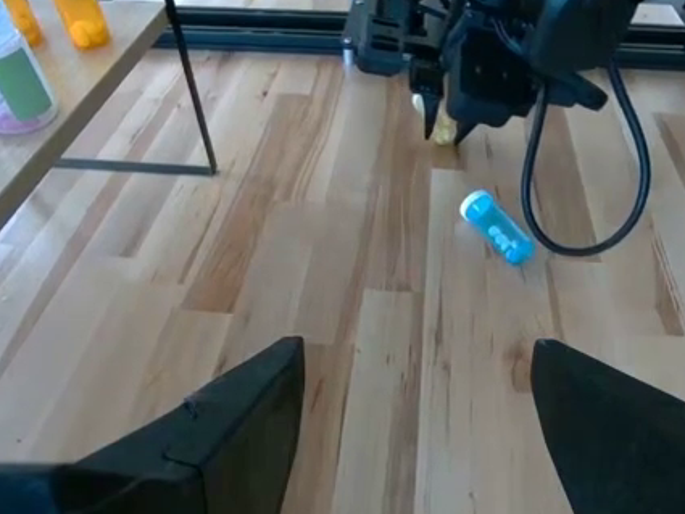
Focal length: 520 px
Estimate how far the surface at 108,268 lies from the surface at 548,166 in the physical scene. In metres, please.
around 0.381 m
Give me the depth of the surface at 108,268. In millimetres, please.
around 408 mm
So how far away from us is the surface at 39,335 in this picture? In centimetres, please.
around 36.9 cm
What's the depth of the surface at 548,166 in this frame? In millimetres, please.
around 467 mm
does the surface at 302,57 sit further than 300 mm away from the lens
yes
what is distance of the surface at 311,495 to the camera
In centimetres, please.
around 28.5 cm
